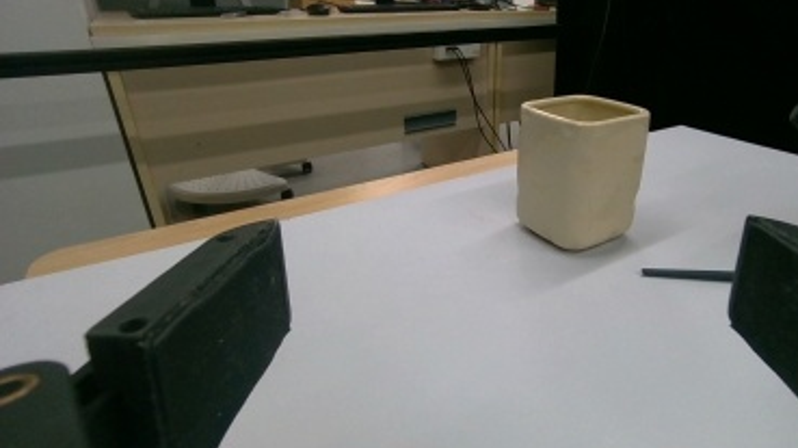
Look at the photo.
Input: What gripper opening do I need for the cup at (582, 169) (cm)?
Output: 9.7 cm.
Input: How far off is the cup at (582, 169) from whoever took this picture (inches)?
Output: 13.4 in.
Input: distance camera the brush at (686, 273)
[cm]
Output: 34.3 cm.
